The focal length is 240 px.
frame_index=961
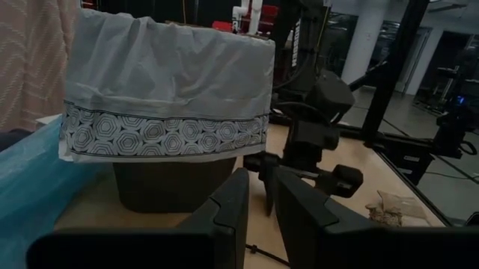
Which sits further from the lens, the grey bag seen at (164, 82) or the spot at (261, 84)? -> spot at (261, 84)
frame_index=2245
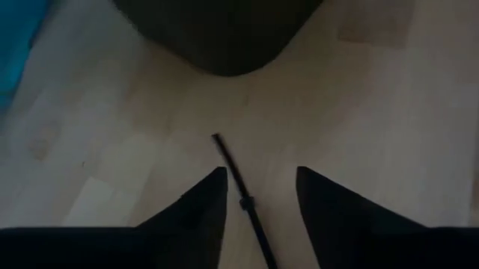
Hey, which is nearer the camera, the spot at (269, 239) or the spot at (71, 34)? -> spot at (269, 239)
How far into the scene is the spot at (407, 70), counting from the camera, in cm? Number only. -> 16.4
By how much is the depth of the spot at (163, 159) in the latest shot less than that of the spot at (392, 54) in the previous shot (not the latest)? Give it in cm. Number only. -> 49.4
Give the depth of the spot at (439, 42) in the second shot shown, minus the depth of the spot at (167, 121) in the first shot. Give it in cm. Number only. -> -6.1
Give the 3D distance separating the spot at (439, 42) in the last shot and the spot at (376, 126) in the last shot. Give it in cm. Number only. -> 8.1
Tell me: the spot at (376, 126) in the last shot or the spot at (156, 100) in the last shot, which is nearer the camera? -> spot at (376, 126) in the last shot
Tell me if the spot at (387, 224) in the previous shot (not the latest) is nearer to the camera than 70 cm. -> yep
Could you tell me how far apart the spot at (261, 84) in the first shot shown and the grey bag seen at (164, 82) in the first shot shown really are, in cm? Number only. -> 10.0
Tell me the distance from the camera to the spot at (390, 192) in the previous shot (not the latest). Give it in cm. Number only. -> 48.4
